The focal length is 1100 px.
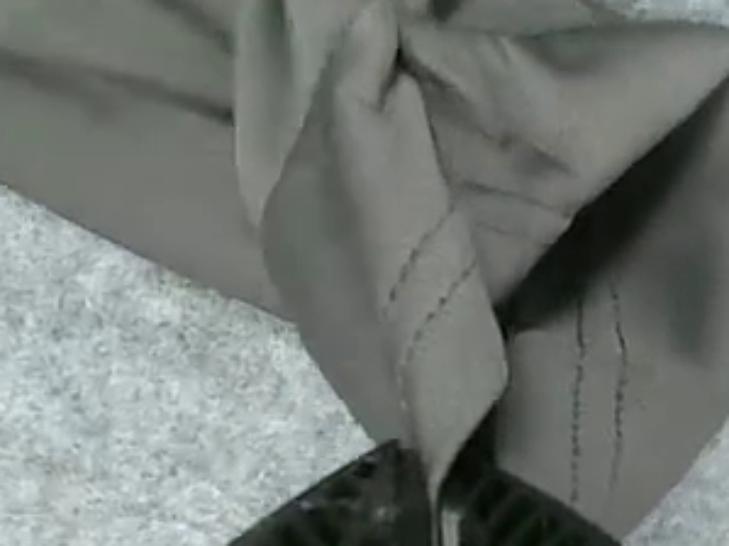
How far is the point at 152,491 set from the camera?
26.3 centimetres

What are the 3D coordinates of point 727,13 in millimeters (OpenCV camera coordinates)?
(77, -55, 229)

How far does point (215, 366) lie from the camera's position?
25.5cm

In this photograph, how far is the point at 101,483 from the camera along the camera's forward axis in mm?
264

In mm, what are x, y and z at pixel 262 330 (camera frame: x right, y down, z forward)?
(-23, 13, 252)

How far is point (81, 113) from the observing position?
0.23 meters

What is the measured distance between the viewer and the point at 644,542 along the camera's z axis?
26.2 cm

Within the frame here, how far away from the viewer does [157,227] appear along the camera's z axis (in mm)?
233

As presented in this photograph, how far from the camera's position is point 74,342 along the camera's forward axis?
0.26 m

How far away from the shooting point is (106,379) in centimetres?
25.7

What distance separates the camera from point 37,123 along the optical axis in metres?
0.23

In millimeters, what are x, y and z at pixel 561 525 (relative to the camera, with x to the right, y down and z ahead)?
(21, 27, 116)

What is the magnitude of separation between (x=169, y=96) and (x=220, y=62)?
0.041 feet
